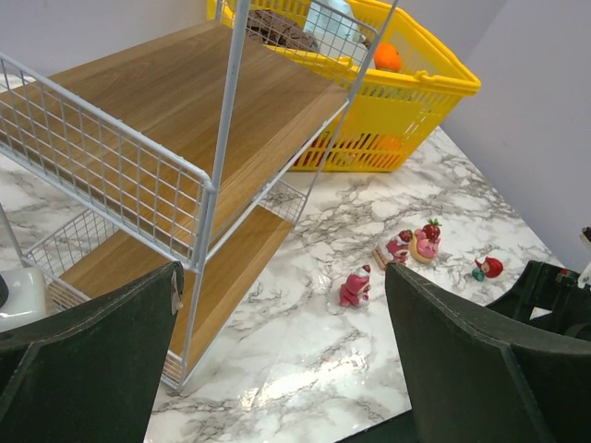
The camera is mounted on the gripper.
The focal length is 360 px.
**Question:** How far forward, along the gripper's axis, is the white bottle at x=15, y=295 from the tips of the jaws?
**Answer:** ~42 millimeters

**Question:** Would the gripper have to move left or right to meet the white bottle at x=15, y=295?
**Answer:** Left

